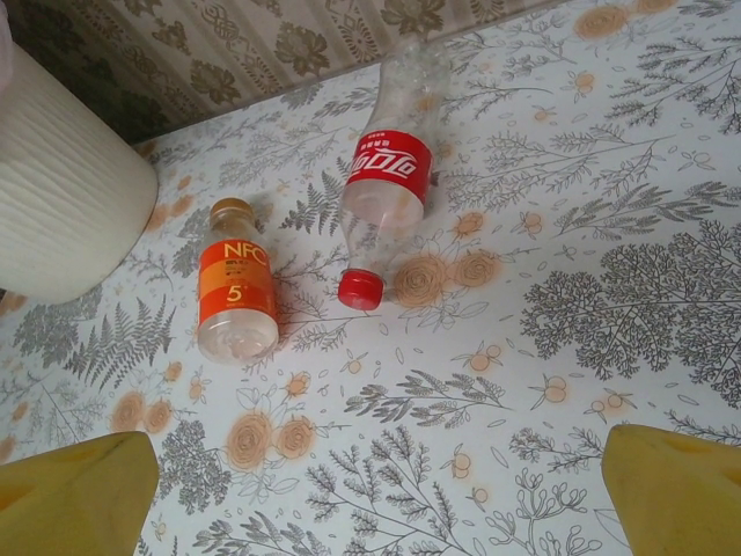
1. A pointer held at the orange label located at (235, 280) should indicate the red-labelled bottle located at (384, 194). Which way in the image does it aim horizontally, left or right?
right
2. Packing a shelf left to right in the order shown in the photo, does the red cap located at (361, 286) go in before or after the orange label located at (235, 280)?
after
